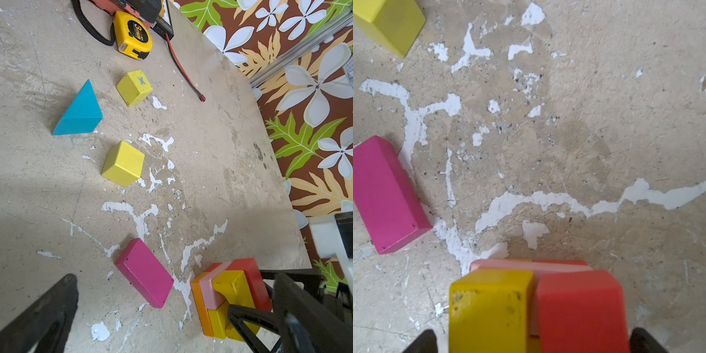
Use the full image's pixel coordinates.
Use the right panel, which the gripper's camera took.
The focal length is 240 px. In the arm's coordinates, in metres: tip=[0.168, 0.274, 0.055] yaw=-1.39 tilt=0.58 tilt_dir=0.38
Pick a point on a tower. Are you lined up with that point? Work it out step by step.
Tower: pixel (579, 327)
Spot straight below the gripper: (529, 344)
Gap right in the picture: about 0.018 m
Gap up in the picture: about 0.012 m
Picture right, in the arm's axes = (cos(yaw), sin(yaw)) = (cos(-1.39), sin(-1.39)) = (0.180, -0.984)
Picture up, in the arm's axes = (-sin(yaw), cos(yaw)) = (0.984, 0.180)
Move = gap right * picture right + gap up * picture up = 0.018 * (0.180, -0.984) + 0.012 * (0.984, 0.180) = (0.015, -0.016) m
Goal = tip + move = (0.168, 0.274) + (0.015, -0.016) = (0.183, 0.258) m
Distance to move = sqrt(0.015^2 + (-0.016)^2) = 0.022 m
Lined up (within 0.02 m)? 0.022 >= 0.02, so no
